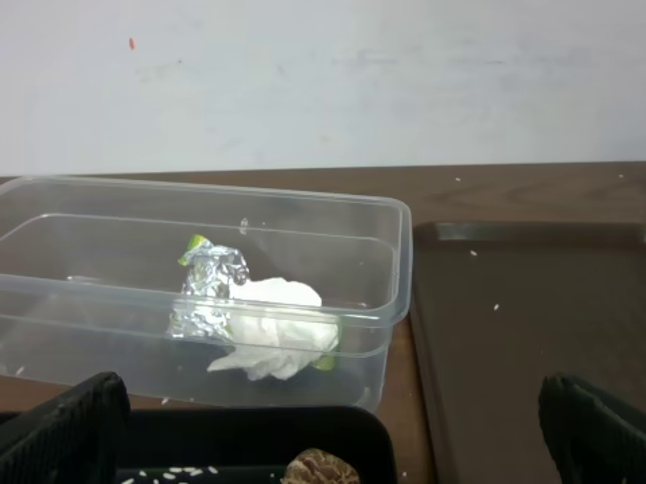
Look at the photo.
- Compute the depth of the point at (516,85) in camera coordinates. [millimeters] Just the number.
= 561
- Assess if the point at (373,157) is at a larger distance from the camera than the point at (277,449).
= Yes.
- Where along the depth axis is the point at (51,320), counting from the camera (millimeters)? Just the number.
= 259
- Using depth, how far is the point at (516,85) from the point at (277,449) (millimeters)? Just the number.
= 531
